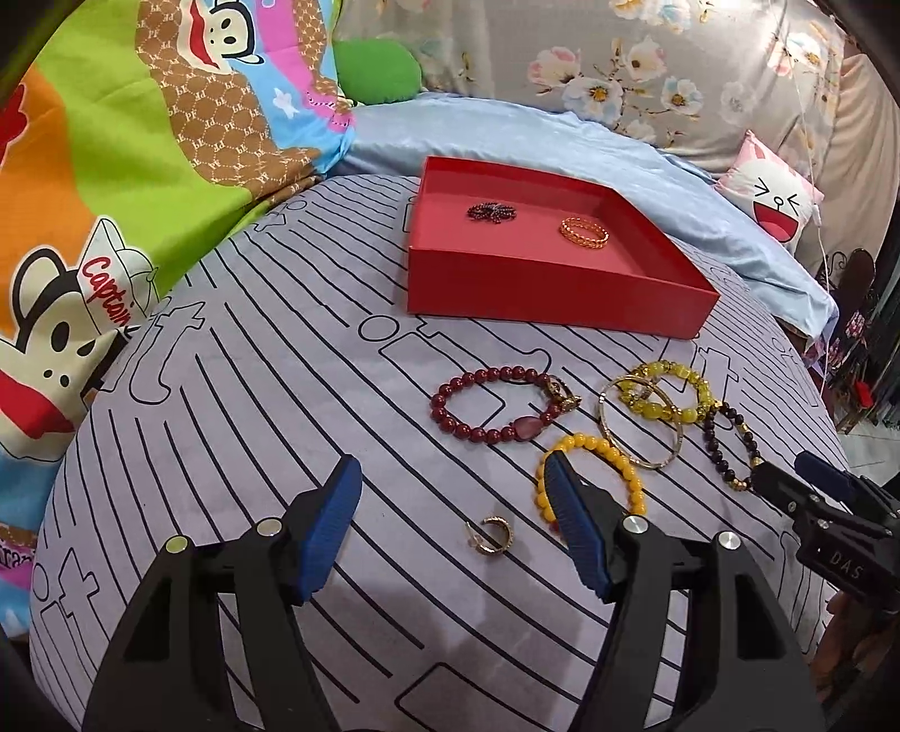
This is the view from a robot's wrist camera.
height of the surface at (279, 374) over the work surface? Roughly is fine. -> Roughly 0 centimetres
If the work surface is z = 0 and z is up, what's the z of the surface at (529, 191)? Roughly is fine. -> Roughly 2 centimetres
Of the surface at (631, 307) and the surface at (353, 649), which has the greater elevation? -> The surface at (631, 307)
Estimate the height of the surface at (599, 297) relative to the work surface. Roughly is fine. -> Roughly 3 centimetres
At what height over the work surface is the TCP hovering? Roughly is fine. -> Roughly 3 centimetres
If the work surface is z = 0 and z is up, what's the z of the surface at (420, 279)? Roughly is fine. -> Roughly 3 centimetres
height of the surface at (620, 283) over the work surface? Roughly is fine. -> Roughly 5 centimetres
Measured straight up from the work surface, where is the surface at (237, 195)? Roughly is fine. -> Roughly 4 centimetres
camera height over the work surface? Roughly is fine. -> Roughly 15 centimetres
